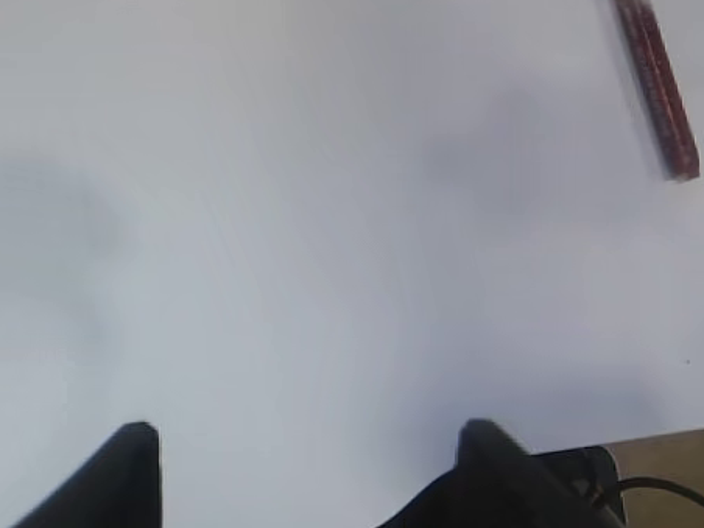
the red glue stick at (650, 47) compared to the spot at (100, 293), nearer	The spot at (100, 293).
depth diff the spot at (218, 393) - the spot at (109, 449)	9.6 inches.
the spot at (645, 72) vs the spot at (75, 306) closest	The spot at (75, 306).
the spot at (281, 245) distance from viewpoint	14.1 inches.
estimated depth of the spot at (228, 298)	13.8 inches.
